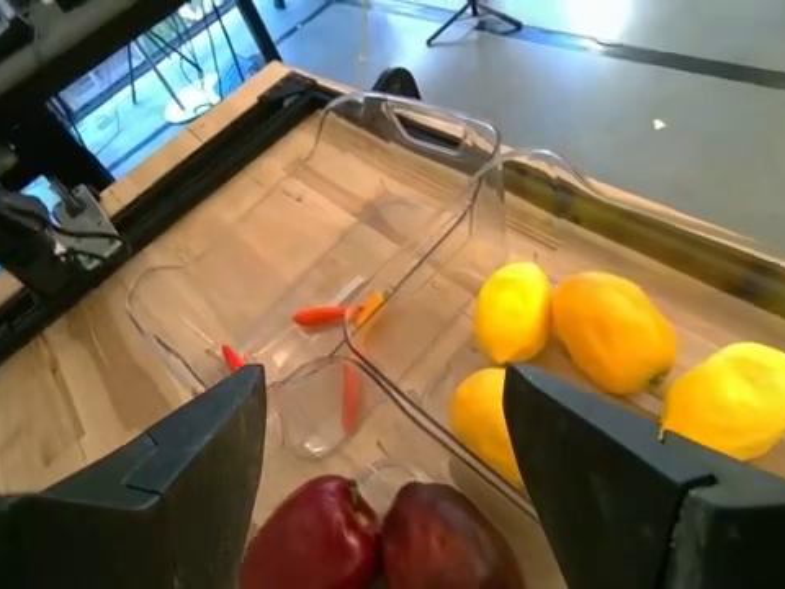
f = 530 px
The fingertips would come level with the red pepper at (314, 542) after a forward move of 11.1 cm.
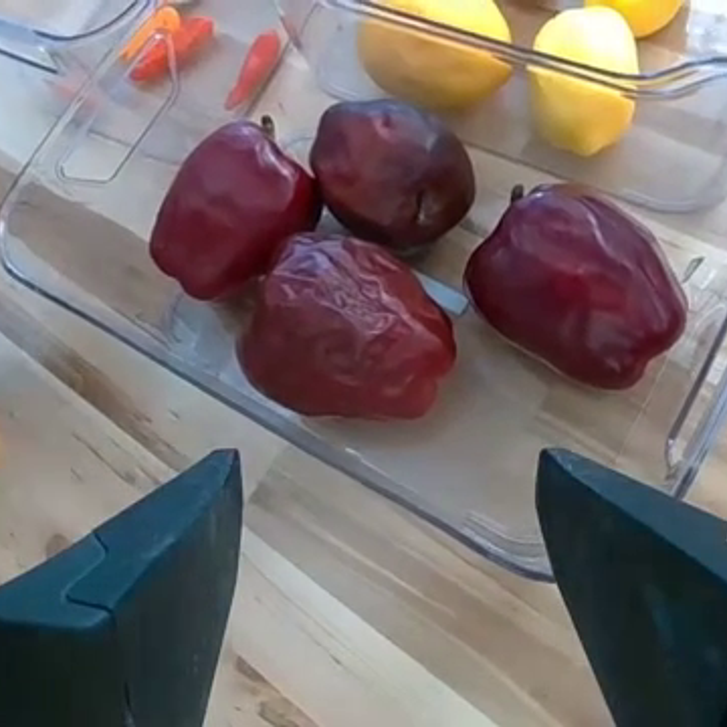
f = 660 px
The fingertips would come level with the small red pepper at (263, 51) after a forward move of 33.1 cm.
